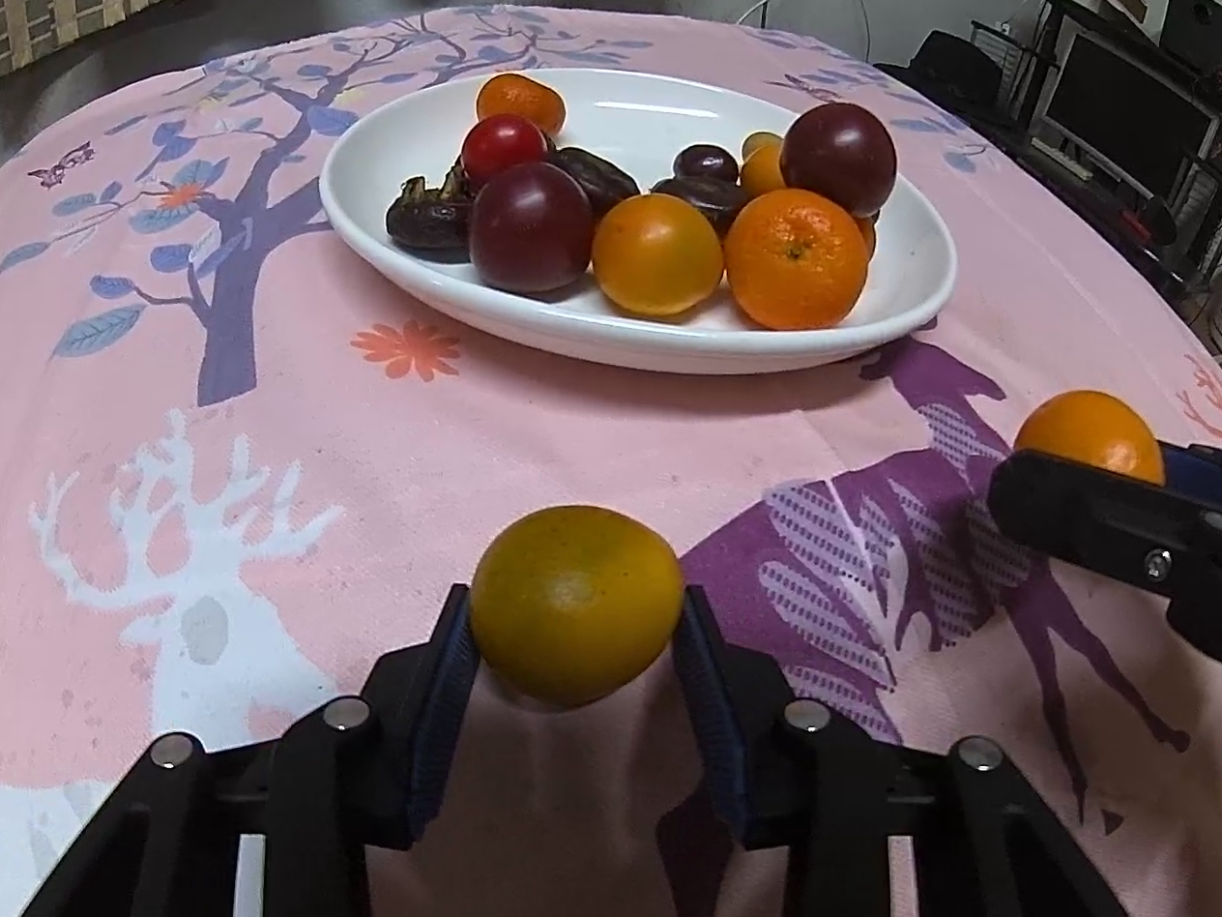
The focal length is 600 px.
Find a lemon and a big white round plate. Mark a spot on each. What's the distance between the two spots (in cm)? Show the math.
Lemon: pixel (574, 590), depth ~ 9.8 cm
Big white round plate: pixel (633, 119), depth ~ 29.1 cm
Gap across the image ~ 21.1 cm
Depth gap = 29.1 - 9.8 = 19.3 cm
Distance = sqrt(gap across the image**2 + depth gap**2) = sqrt(21.1**2 + 19.3**2) = 28.6 cm
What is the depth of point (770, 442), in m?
0.157
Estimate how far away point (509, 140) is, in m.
0.177
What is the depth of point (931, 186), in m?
0.299
